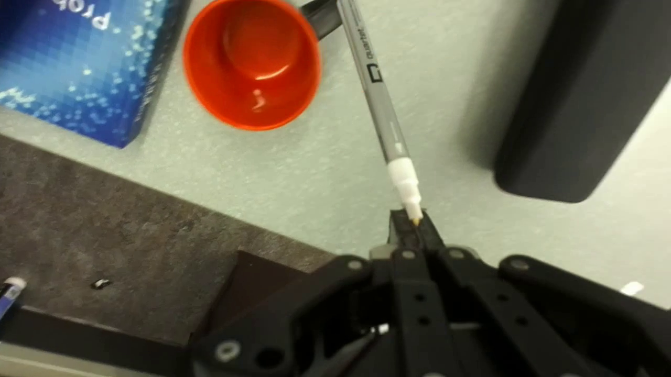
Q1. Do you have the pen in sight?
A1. Yes

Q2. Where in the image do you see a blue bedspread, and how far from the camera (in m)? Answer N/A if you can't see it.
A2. N/A

